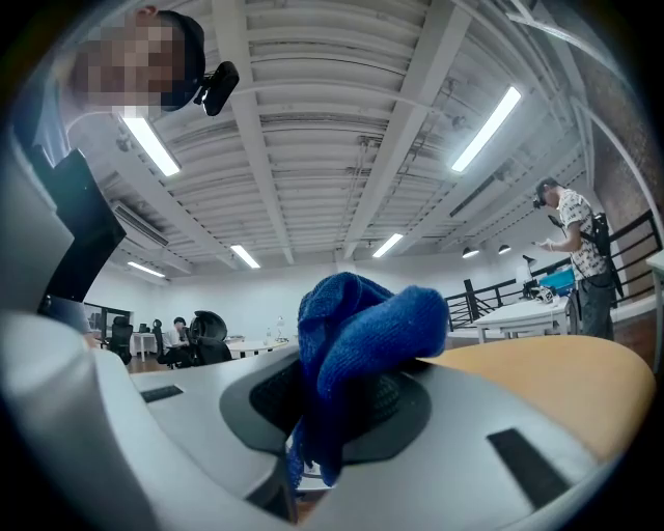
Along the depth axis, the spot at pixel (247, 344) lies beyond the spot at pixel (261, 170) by 0.41 meters.
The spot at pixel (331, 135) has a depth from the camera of 1.48 meters.
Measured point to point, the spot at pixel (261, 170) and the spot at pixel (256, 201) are 0.82 meters apart.
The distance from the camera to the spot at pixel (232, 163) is 1.58 meters.
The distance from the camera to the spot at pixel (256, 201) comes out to 2.30 meters.
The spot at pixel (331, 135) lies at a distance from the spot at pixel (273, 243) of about 2.75 meters.
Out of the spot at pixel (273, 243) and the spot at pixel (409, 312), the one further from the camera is the spot at pixel (273, 243).
